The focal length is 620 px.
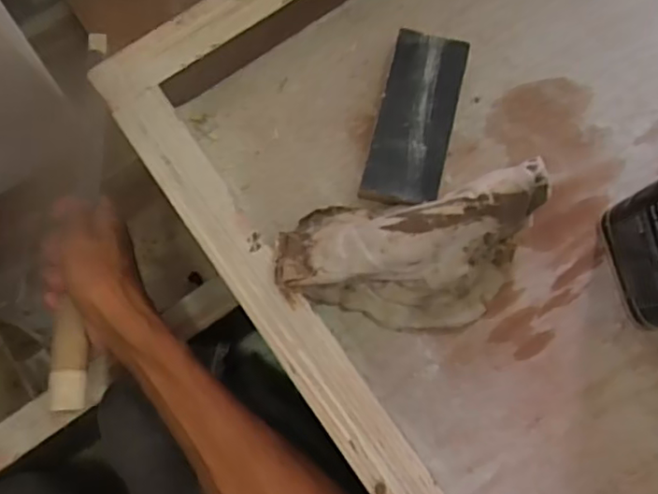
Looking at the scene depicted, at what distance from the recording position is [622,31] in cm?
47.3

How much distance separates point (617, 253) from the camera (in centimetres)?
40.9

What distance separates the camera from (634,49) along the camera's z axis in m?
0.467

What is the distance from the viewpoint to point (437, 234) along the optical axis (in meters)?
0.372

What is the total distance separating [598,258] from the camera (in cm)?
42.4

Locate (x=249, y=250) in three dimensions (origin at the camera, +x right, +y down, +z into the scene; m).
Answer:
(-0.049, 0.002, 0.378)

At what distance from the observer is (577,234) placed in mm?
431

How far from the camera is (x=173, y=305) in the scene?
576mm

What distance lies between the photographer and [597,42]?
1.534ft

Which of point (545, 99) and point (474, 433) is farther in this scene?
point (545, 99)

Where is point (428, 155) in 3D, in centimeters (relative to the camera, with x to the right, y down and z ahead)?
(6.7, -6.2, 41.8)

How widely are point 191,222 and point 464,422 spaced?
21.7 cm

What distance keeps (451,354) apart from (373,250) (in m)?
0.097

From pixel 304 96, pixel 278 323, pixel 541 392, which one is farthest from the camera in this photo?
pixel 304 96

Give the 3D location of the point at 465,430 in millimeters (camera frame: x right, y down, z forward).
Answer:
(88, 118, 399)

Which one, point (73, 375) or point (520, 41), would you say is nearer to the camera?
point (73, 375)

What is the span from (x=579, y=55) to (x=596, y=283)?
0.567 ft

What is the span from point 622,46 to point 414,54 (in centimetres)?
16.5

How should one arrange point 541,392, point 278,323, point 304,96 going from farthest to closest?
point 304,96, point 541,392, point 278,323

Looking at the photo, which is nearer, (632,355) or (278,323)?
(278,323)

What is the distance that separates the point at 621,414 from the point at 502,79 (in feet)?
0.809

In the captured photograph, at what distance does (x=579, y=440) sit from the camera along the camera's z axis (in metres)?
0.397

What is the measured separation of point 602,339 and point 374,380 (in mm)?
154
